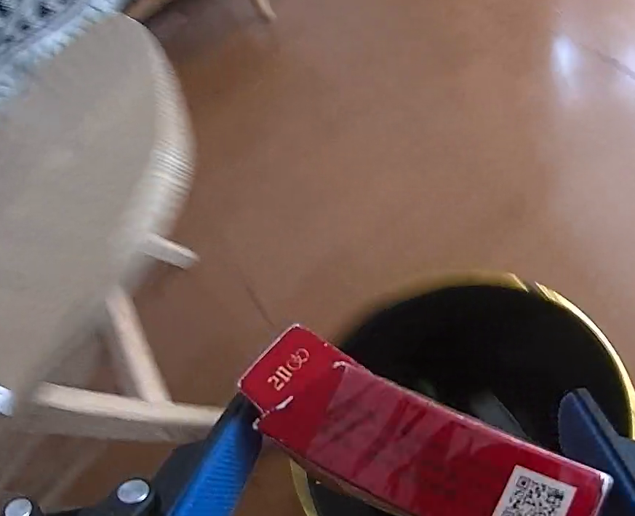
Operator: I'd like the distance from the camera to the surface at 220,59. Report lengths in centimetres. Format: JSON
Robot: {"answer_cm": 118.4}
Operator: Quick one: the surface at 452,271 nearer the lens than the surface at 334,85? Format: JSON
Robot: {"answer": true}
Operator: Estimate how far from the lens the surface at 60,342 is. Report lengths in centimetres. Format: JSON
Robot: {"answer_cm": 19.7}
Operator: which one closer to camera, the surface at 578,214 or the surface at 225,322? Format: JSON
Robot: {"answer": "surface at 578,214"}
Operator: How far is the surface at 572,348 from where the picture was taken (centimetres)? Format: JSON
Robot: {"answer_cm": 30.5}
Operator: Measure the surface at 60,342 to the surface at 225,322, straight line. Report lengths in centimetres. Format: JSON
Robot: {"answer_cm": 52.4}
